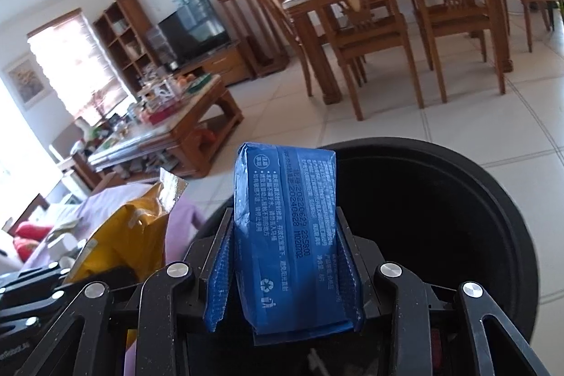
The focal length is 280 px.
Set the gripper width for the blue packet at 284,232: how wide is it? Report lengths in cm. 4 cm
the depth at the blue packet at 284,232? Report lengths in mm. 100 mm
